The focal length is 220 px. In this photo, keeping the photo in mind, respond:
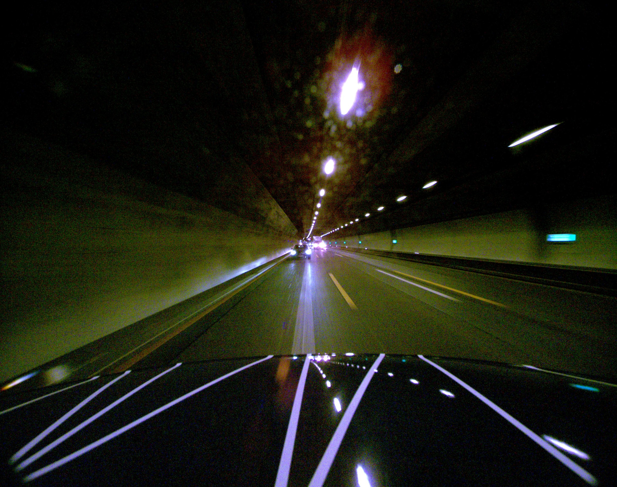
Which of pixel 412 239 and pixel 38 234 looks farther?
pixel 412 239

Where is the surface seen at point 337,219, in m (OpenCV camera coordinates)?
(4.62, -4.31, 35.63)

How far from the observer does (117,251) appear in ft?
13.9

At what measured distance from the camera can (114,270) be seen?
13.6 feet

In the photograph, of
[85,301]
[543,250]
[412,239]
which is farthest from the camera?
[412,239]

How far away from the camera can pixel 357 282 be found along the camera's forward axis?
28.8 ft

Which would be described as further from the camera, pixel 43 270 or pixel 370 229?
pixel 370 229

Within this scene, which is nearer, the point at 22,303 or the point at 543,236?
the point at 22,303

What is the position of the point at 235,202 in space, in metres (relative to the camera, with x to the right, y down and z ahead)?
(-3.43, -2.00, 9.94)

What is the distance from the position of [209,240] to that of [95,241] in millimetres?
4359

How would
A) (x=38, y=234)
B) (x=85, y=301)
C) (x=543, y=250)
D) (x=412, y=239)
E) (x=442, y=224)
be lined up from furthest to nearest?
(x=412, y=239)
(x=442, y=224)
(x=543, y=250)
(x=85, y=301)
(x=38, y=234)

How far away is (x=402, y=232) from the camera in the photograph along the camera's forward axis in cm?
2757

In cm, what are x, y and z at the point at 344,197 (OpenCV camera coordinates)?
(287, -393, 1771)

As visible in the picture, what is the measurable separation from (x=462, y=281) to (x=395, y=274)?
9.10 ft

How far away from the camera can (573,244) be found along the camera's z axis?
988 centimetres

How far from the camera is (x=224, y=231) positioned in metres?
9.66

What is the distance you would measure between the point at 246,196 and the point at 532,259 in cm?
1535

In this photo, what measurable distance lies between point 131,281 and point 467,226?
19.7 meters

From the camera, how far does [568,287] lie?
236 inches

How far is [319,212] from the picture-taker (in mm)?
25881

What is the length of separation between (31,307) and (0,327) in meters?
0.34

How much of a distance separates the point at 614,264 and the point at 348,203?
594 inches

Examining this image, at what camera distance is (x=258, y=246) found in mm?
16071
